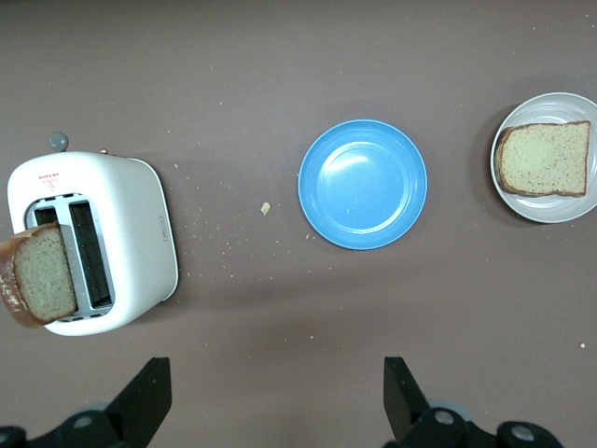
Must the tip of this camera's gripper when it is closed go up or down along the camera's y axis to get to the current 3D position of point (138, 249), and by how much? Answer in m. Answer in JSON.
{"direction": "up", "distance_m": 0.035}

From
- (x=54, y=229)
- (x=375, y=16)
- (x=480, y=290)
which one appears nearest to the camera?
(x=54, y=229)

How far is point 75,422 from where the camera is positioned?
10.2 cm

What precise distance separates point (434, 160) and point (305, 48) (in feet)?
0.881

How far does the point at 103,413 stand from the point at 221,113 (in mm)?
523

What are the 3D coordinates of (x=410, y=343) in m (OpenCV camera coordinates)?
(0.183, 0.194, 0.602)

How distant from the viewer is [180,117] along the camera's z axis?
1.865ft

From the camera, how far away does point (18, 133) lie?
570 mm

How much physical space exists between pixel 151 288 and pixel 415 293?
1.331 ft

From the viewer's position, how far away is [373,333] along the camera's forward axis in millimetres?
600

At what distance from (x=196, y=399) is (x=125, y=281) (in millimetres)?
291

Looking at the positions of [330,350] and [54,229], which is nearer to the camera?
[54,229]

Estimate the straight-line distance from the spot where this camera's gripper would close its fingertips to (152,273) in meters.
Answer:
0.375

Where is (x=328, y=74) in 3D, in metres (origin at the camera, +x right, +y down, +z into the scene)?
(0.043, -0.241, 0.564)

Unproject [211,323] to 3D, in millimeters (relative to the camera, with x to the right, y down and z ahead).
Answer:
(-150, 158, 598)

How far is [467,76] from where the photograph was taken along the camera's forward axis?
56.6 cm

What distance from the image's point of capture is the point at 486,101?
1.867 feet

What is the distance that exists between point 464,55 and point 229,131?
0.387 metres

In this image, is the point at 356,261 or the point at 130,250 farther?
the point at 356,261

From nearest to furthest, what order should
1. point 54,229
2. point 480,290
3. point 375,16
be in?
point 54,229 → point 375,16 → point 480,290

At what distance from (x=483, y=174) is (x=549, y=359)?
0.335 metres

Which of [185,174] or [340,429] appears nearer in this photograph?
[185,174]

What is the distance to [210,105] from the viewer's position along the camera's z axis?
0.567 m

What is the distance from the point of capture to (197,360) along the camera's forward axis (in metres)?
0.604

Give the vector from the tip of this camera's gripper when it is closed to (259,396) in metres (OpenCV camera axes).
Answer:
(-0.060, 0.222, 0.445)

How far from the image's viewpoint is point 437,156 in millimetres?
576

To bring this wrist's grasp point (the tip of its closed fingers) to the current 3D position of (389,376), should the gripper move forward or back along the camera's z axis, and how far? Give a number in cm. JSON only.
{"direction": "back", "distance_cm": 2.4}
